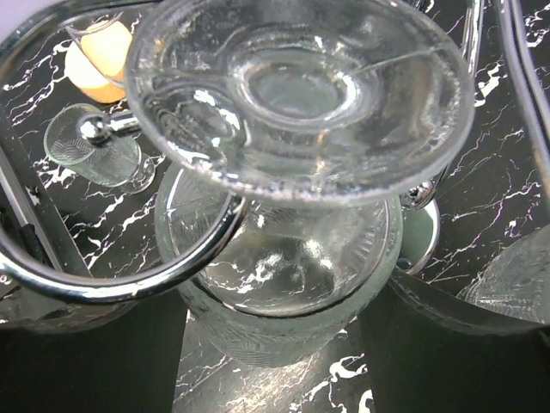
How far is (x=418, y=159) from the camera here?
0.06 metres

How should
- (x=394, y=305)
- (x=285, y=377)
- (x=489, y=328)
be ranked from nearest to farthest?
(x=489, y=328), (x=394, y=305), (x=285, y=377)

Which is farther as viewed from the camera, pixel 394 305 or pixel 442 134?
pixel 394 305

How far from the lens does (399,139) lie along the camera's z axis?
67mm

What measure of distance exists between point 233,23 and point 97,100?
18.92 inches

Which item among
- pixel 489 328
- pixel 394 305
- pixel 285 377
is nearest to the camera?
pixel 489 328

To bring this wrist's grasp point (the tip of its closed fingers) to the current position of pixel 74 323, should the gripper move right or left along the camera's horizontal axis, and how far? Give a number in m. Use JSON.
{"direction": "left", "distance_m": 0.040}

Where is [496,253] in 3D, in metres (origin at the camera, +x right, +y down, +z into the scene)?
(0.229, 0.046, 0.351)

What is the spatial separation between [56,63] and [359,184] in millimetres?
618

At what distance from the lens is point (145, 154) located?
436 millimetres

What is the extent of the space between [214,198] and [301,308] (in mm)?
39

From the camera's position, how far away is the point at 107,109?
0.47 m

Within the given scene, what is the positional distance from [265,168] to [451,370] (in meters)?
0.05

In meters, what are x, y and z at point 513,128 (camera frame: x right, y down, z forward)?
(0.269, -0.093, 0.380)

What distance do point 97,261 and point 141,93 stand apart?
16.48 inches

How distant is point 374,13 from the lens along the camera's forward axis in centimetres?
7.6

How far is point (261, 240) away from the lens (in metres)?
0.10

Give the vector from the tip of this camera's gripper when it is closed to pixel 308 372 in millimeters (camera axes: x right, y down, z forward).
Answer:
(33, 151, 201)

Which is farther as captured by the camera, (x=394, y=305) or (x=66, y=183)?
(x=66, y=183)

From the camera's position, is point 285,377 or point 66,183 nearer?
point 285,377

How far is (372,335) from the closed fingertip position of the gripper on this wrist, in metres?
0.06

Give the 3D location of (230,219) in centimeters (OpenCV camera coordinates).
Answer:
(-1.2, 0.2, 8.3)

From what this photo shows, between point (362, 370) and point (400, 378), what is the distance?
0.29 m

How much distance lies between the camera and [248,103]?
6.9cm

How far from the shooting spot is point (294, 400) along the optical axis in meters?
0.35

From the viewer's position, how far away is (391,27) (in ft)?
0.25

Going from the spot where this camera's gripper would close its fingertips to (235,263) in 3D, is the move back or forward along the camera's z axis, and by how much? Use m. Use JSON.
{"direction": "back", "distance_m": 0.054}
